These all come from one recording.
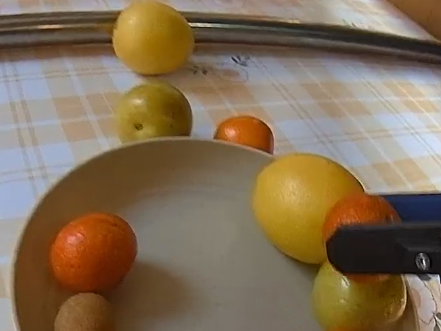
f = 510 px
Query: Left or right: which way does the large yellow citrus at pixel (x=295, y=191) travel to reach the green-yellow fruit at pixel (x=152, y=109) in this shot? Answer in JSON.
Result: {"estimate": "left"}
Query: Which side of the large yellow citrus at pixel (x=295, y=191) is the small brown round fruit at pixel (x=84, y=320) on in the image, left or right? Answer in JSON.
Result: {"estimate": "left"}
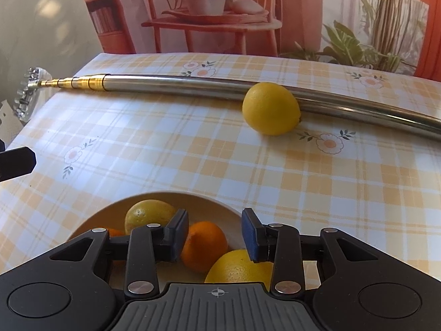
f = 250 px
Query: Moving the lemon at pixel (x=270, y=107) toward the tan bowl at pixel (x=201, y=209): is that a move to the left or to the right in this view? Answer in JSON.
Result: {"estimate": "left"}
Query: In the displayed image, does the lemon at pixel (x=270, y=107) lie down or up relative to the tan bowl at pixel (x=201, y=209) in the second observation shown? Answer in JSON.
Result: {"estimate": "up"}
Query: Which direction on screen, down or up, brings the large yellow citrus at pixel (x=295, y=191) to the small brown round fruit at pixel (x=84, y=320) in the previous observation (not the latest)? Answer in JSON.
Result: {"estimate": "down"}
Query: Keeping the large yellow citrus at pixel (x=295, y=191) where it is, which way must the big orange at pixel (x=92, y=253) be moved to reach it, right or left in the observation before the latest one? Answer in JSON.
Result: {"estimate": "right"}
